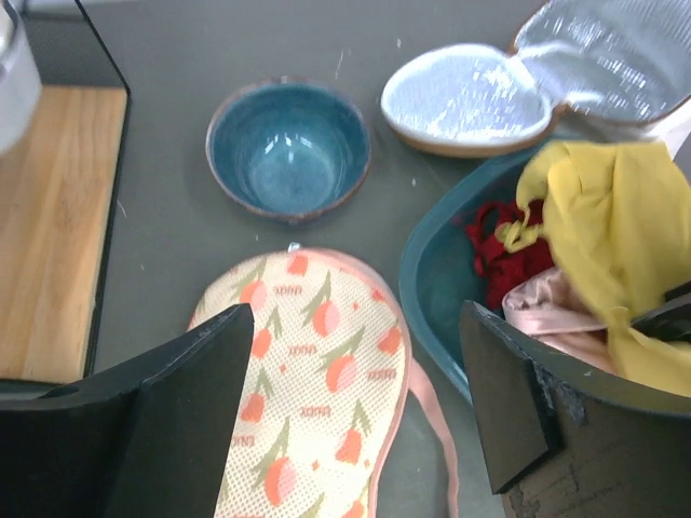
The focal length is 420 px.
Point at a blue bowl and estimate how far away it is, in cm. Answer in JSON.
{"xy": [288, 146], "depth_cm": 41.9}
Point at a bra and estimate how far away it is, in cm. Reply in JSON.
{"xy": [615, 216], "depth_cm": 32.0}
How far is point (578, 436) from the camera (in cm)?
6.8
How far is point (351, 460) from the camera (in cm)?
29.1
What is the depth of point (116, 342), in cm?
35.5
